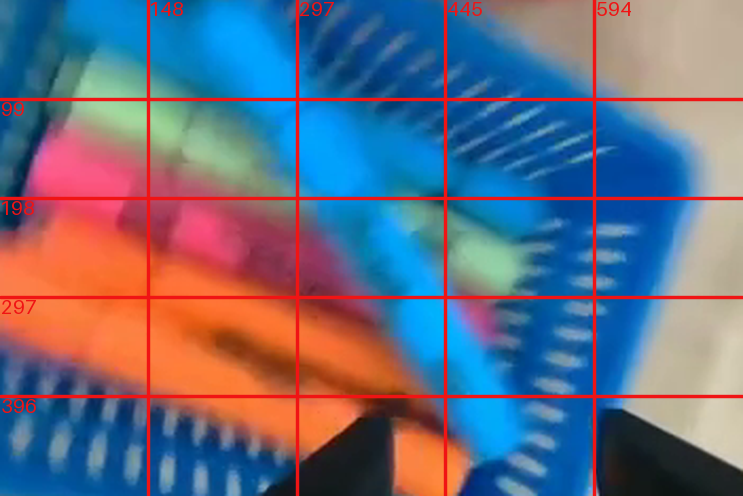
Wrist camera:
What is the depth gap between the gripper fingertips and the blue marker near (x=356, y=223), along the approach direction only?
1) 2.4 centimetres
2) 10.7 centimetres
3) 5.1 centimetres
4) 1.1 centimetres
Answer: 3) 5.1 centimetres
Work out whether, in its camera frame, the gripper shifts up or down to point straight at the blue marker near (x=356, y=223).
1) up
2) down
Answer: 1) up
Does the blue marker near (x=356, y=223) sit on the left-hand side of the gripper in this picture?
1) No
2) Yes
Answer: 2) Yes
